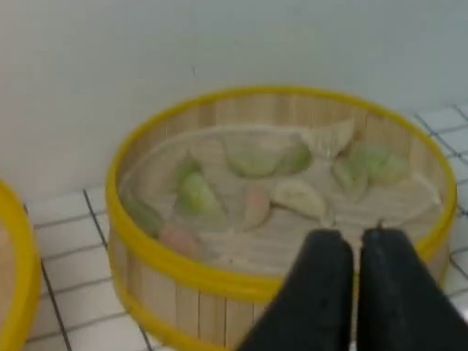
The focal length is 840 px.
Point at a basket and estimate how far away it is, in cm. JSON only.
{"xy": [181, 308], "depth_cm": 54.4}
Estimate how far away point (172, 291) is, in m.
0.541
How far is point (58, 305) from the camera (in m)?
0.590
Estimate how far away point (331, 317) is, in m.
0.089
